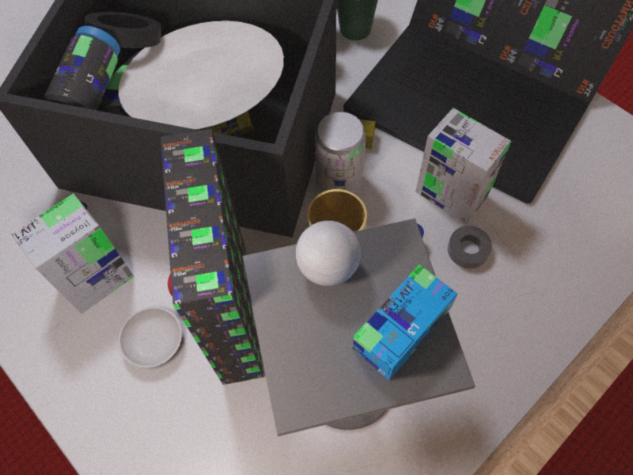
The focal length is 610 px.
Given 370 mm, is the ball at column 327, row 252 nearer the camera than that? Write 1 for yes and 0 for no.
=> 0
What's the distance to the box at column 460, row 165 from the camera position? Answer in a sentence.
=> From the viewpoint of this photo, the box at column 460, row 165 is 855 mm away.
For the spot at column 341, row 107 and the jar at column 85, row 69, whose distance to the camera is larger? Answer in a sentence.
=> Between the spot at column 341, row 107 and the jar at column 85, row 69, the one lying at greater depth is the spot at column 341, row 107.
I want the one farther from the camera, the spot at column 612, row 68 or the spot at column 142, row 74. Answer in a sentence.
=> Given the spot at column 612, row 68 and the spot at column 142, row 74, the farther one from the lens is the spot at column 612, row 68.
Please estimate how far the box at column 460, row 165 lies from the jar at column 85, row 69. Answer in a sentence.
=> A string stretched from the box at column 460, row 165 to the jar at column 85, row 69 would measure 533 mm.
Which object has the greater depth, the spot at column 338, row 303 or the spot at column 298, row 463? Answer in a sentence.
=> For the spot at column 338, row 303 versus the spot at column 298, row 463, the deeper object is the spot at column 298, row 463.
